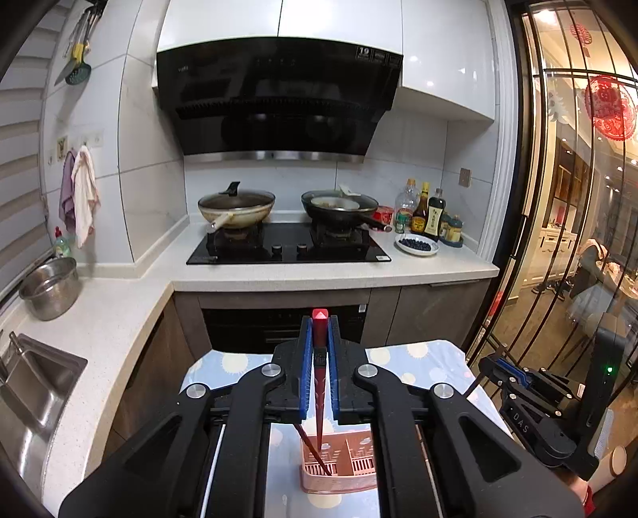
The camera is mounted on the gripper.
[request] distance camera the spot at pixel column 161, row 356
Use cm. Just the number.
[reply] 57.6
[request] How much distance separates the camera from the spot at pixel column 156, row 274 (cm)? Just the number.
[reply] 70.3
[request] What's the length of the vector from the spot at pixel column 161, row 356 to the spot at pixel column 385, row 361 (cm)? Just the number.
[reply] 63.2
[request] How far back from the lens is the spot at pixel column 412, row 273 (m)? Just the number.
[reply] 0.830
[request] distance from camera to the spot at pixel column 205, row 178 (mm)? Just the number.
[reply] 1108
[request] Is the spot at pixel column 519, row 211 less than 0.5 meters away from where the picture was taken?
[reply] no
